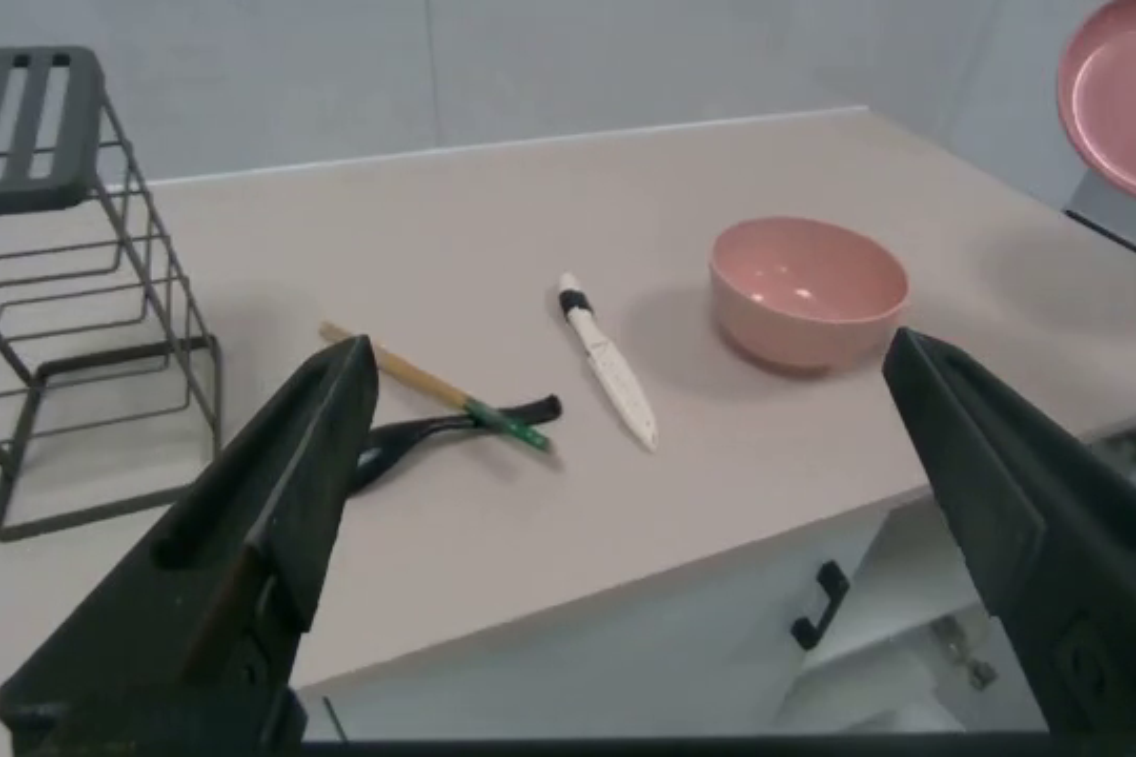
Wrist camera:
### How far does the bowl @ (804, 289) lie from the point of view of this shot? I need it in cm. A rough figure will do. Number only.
58

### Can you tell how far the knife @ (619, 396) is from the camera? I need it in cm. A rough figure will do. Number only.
49

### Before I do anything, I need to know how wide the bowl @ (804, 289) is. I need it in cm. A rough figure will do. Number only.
14

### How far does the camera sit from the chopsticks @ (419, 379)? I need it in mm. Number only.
483

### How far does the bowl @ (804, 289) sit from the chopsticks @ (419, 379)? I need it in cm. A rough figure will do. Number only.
33

